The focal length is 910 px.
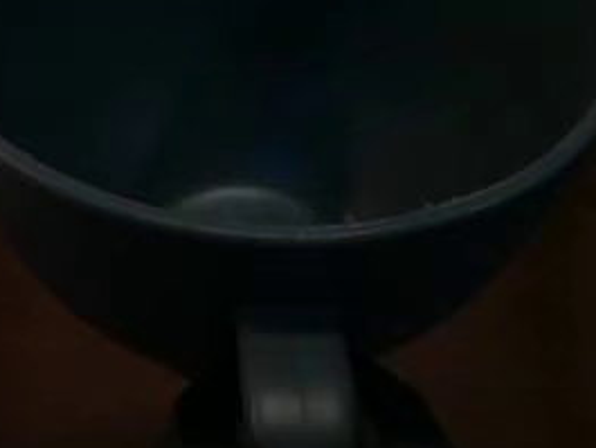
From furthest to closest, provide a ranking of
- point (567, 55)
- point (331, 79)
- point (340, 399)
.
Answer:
point (331, 79) → point (567, 55) → point (340, 399)

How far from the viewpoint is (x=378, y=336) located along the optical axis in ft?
0.339

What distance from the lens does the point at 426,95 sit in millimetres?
163

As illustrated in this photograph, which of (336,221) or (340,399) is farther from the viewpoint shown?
(336,221)

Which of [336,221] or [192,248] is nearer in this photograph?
[192,248]

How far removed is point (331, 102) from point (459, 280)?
0.254 feet

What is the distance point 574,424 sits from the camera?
0.261m

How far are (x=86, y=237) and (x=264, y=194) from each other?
0.089 m

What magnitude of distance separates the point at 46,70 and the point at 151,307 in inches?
2.52

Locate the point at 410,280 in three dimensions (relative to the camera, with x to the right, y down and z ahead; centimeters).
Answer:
(1.1, 0.6, 9.6)

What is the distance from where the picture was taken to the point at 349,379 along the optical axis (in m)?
0.090

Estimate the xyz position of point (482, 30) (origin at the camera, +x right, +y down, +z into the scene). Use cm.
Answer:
(2.8, -3.0, 15.2)

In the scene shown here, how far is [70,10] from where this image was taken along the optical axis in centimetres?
14.9

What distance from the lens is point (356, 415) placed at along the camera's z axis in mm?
88

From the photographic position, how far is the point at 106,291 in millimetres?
100

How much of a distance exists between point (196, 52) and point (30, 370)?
0.420ft

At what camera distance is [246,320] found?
9.4cm

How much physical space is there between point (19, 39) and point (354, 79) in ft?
0.202

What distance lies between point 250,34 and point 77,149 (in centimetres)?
3.9

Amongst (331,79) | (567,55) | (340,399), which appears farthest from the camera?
(331,79)

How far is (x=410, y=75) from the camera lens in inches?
6.48

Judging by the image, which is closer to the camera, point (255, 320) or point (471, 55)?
point (255, 320)

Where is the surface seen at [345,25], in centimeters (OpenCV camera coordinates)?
(0.8, -3.5, 16.8)
